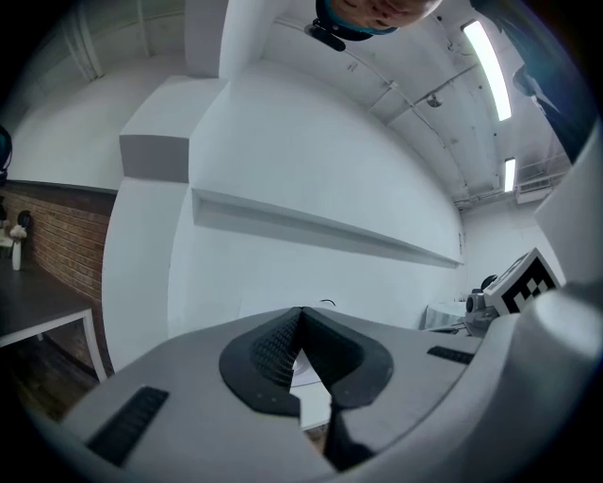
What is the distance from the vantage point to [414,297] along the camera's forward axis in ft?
4.259

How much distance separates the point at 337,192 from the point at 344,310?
810 mm

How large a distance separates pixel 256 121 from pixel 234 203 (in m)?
0.533

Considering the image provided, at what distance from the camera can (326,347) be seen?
7.1 centimetres

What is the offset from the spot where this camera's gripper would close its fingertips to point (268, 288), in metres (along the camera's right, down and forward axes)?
(-0.194, 0.228, 0.670)

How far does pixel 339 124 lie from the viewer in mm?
968

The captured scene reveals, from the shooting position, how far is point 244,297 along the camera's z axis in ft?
2.367

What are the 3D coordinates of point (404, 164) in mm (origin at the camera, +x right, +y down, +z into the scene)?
(1164, -843, 1287)

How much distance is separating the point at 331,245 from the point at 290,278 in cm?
36.0

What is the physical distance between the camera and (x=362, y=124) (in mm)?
1108

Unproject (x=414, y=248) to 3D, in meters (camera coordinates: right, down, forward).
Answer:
(1.162, 0.096, 1.241)

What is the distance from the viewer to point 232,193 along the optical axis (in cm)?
60.6

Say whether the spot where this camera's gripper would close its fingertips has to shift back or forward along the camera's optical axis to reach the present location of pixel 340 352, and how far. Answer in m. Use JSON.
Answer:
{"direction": "back", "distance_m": 0.048}

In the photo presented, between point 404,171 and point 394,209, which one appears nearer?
point 394,209

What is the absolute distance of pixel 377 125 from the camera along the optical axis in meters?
1.229

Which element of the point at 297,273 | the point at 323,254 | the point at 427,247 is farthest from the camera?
the point at 427,247

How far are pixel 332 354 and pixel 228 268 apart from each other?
30.49 inches

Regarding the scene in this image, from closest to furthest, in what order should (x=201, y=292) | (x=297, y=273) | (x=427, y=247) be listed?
(x=201, y=292) < (x=297, y=273) < (x=427, y=247)

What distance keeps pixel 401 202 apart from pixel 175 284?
1677 millimetres

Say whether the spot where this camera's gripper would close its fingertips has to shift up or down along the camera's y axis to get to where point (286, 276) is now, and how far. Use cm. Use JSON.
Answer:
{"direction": "down", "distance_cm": 17.1}

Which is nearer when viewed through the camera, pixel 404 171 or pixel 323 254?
pixel 323 254

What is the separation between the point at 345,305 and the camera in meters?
0.946

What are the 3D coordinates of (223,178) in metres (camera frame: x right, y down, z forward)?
(-0.368, -0.287, 0.596)

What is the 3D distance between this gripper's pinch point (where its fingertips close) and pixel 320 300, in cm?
85.7

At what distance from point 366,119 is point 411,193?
92.3 cm

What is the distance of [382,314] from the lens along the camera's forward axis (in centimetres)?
107.3
